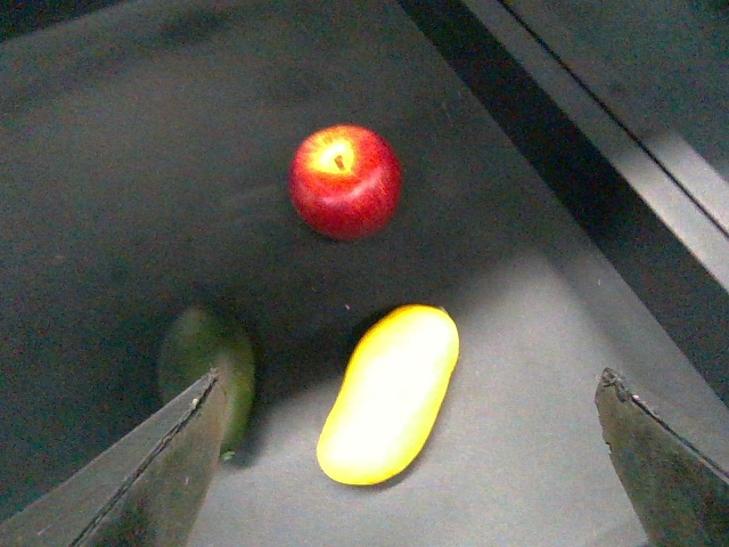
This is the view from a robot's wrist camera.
the red apple width estimate (m) = 0.079
farther target (the smooth yellow-orange oval mango, the dark table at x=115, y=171) = dark table
